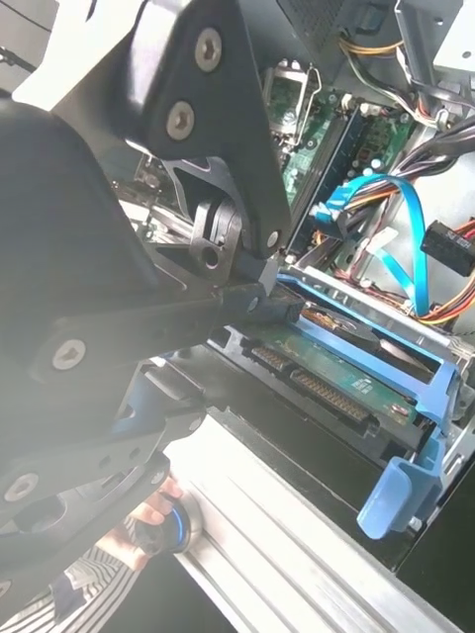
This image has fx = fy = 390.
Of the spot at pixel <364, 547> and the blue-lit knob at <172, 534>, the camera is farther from the blue-lit knob at <172, 534>.
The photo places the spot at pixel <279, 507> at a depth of 0.401 m.
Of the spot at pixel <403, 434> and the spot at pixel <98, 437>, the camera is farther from the spot at pixel <403, 434>.
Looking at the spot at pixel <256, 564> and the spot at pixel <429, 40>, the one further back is the spot at pixel <256, 564>.
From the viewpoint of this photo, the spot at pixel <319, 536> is 0.378 m away.
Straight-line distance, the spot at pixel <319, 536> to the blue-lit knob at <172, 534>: 0.164 m.
